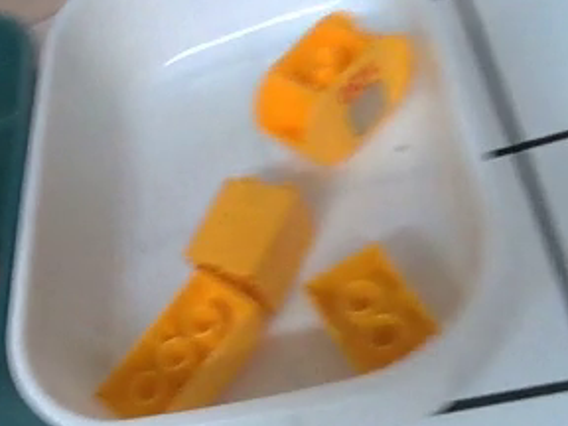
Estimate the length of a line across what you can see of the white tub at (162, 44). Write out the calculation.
Real size ≈ 16.6 cm
Edge pixels: (23, 207), (487, 138)
Size in pixels = √((487 - 23)² + (207 - 138)²) = 469 px
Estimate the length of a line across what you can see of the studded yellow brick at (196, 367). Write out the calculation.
Real size ≈ 3.6 cm
Edge pixels: (150, 329), (223, 389)
Size in pixels = √((223 - 150)² + (389 - 329)²) = 94 px
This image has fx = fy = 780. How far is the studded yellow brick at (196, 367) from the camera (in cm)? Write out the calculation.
Distance from the camera = focal length × real size / size in pixels = 780 × 3.6 / 94 = 29.9 cm
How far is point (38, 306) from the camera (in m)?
0.281
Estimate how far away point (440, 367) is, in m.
0.207
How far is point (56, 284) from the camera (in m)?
0.296
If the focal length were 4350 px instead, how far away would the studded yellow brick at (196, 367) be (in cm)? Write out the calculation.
Distance from the camera = focal length × real size / size in pixels = 4350 × 3.6 / 94 = 166.6 cm
